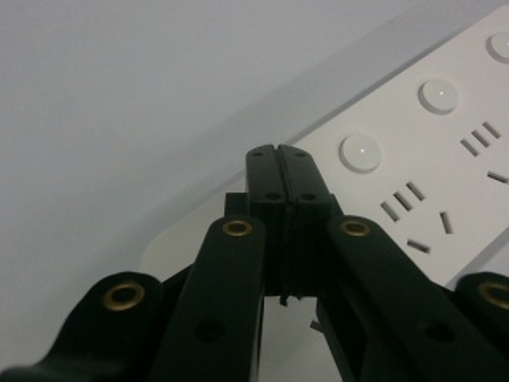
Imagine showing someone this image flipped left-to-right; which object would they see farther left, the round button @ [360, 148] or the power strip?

the power strip

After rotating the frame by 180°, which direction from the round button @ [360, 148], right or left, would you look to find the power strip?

left

